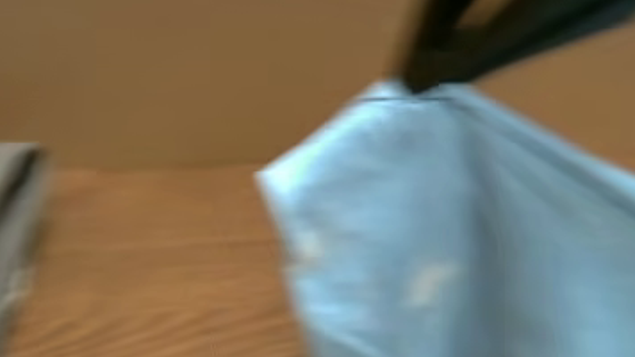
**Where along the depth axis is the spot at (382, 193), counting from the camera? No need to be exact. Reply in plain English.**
The depth is 22 centimeters.

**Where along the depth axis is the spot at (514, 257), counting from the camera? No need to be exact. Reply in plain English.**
The depth is 21 centimeters.

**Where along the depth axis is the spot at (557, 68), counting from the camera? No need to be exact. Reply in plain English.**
The depth is 65 centimeters.

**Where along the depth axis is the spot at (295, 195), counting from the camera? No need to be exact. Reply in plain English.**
The depth is 21 centimeters.

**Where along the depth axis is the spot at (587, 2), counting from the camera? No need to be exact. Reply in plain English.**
The depth is 17 centimeters.

